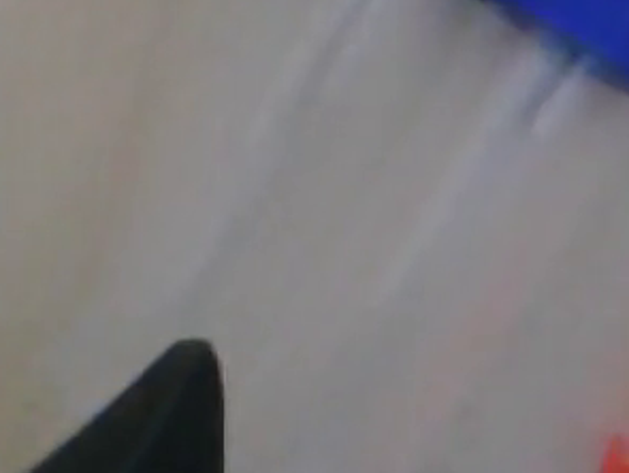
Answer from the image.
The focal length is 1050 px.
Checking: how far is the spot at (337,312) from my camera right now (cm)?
17.0 cm
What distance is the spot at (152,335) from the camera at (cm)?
17.6 cm
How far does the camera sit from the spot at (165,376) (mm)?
108 mm
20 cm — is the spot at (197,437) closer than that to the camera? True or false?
true
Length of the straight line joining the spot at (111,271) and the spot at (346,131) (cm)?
4.4 cm
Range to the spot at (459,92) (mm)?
165 mm
